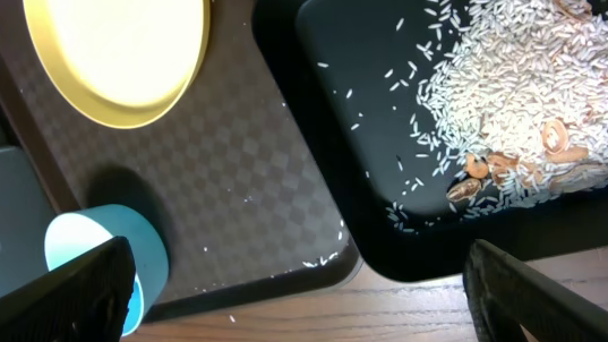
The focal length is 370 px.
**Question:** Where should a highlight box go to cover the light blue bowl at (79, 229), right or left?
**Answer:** left

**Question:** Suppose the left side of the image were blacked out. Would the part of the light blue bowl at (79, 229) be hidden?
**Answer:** yes

